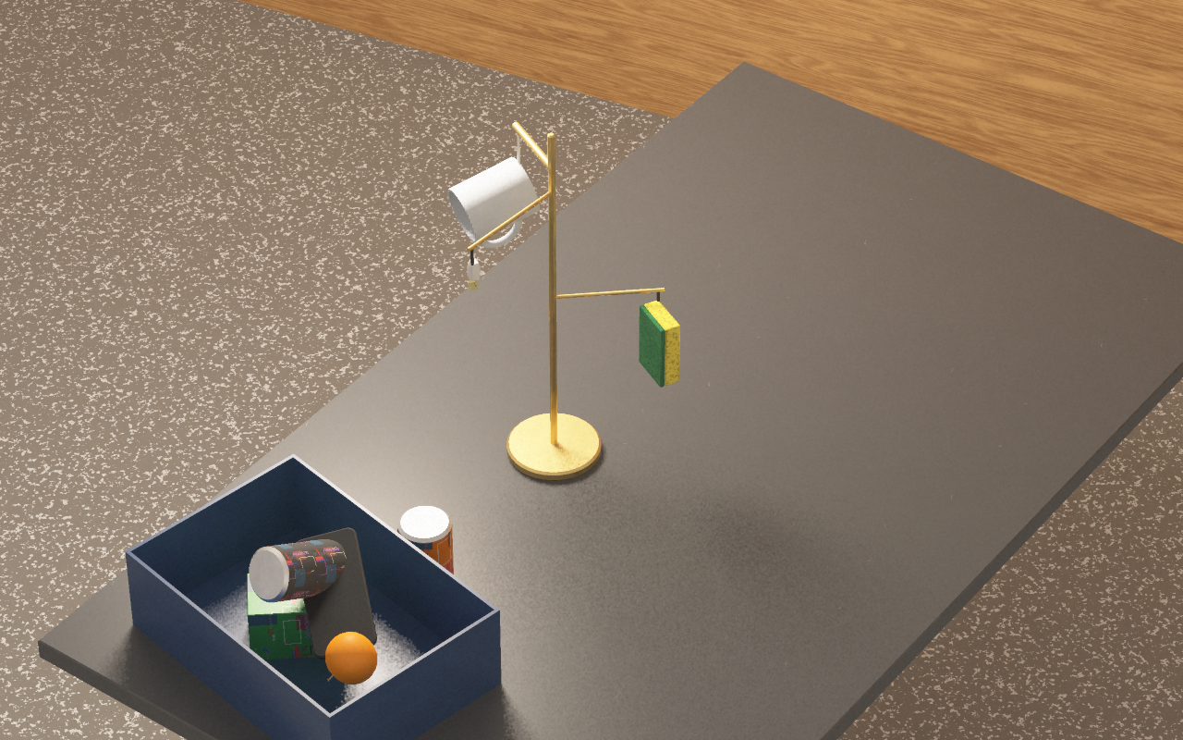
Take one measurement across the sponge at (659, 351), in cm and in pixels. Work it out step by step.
True span ≈ 10.5 cm
Edges: (659, 302), (659, 386)
Span in the image = 386 - 302 = 84 px
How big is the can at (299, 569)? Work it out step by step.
True span ≈ 11.4 cm
Edges: (250, 576), (344, 564)
Span in the image = √((344 - 250)² + (576 - 564)²) = 95 px
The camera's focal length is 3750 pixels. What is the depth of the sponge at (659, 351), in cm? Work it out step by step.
Depth = focal length × true span / span in the image = 3750 × 10.5 / 84 = 468.8 cm
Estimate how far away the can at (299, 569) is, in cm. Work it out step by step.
Depth = focal length × true span / span in the image = 3750 × 11.4 / 95 = 450.0 cm
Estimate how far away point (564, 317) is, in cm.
500.0
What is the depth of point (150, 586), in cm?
446.2
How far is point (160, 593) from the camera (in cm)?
444.9
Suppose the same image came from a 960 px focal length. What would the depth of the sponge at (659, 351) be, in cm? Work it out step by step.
Depth = focal length × true span / span in the image = 960 × 10.5 / 84 = 120.0 cm
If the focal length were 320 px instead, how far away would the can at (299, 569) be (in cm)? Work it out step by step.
Depth = focal length × true span / span in the image = 320 × 11.4 / 95 = 38.4 cm
